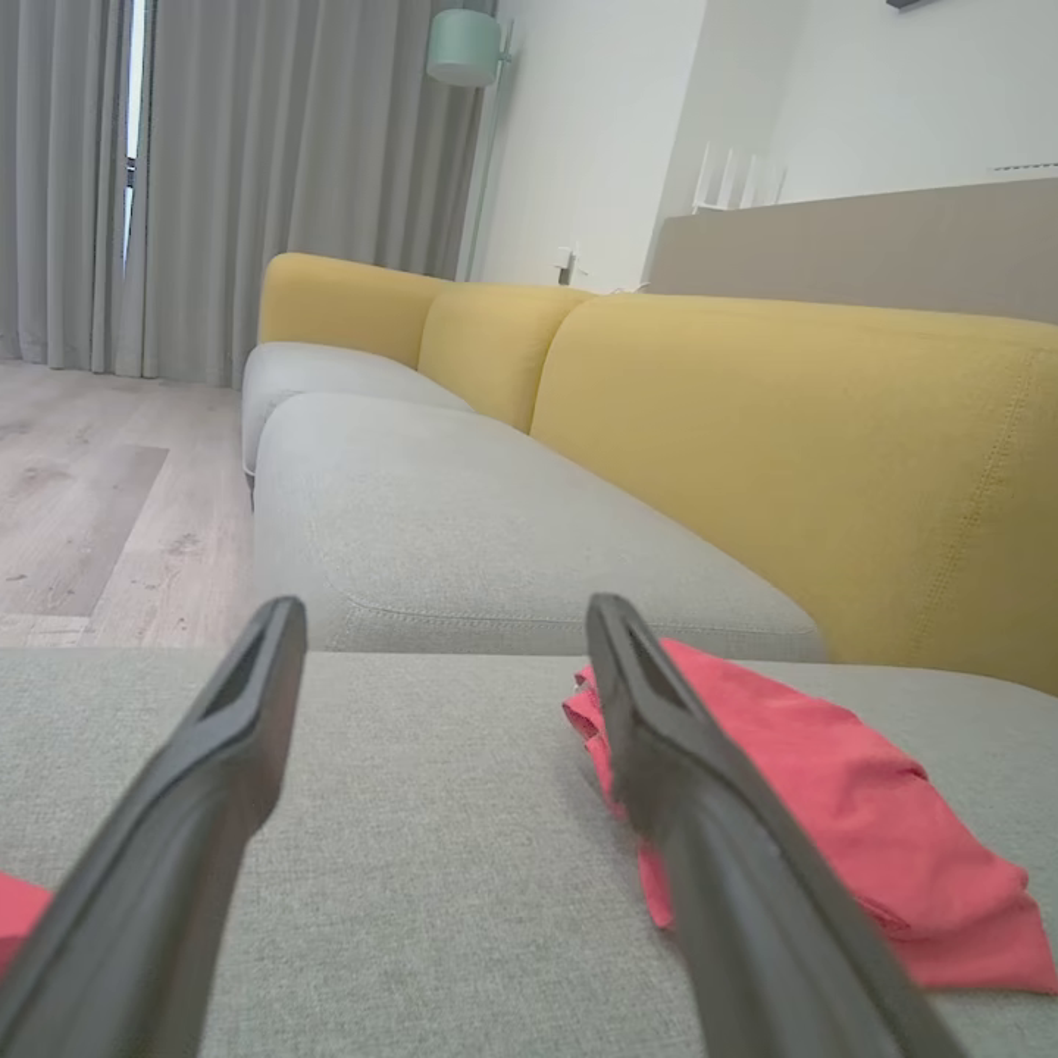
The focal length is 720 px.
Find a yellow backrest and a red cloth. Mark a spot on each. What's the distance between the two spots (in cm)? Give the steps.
Yellow backrest: at (920, 457), depth ~ 73.1 cm
Red cloth: at (941, 891), depth ~ 26.0 cm
Offset in the image plane ~ 38.4 cm
Depth offset = 73.1 - 26.0 = 47.1 cm
Distance = sqrt(offset in the image plane**2 + depth offset**2) = sqrt(38.4**2 + 47.1**2) = 60.8 cm
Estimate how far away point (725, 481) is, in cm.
101.2
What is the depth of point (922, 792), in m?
0.31
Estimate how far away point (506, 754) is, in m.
0.35
